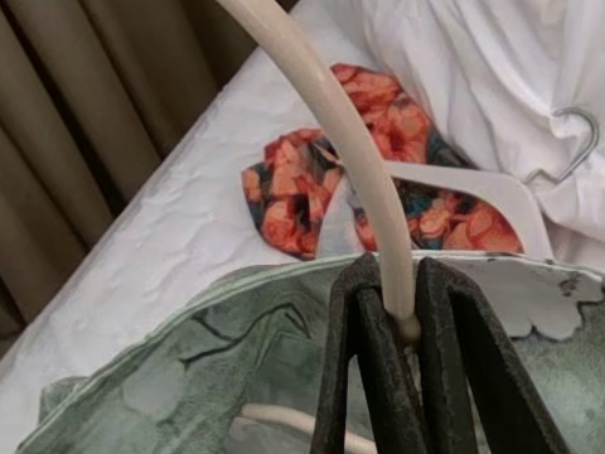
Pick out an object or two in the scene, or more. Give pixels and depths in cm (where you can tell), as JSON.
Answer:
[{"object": "orange-and-black floral garment", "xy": [406, 148], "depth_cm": 100.7}, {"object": "thicker white hanger", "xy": [495, 188]}]

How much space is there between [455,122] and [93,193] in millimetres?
1049

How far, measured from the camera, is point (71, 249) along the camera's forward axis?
1.827 metres

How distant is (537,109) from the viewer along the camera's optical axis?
87.2 cm

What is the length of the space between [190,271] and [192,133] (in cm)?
28.7

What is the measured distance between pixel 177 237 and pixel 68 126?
830 millimetres

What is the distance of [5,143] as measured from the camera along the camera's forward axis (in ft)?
5.513

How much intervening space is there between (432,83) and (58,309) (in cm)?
54.0

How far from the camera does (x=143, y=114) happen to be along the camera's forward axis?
1872 mm

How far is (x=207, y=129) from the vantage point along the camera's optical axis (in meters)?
1.211

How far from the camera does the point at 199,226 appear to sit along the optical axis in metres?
1.072

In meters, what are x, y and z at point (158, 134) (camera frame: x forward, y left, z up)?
(1.911, 0.327, 0.207)

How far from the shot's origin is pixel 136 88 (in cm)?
184.8

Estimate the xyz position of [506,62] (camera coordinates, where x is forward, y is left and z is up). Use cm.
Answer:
(89.4, -22.2, 17.7)

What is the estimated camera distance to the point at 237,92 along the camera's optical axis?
4.092 feet
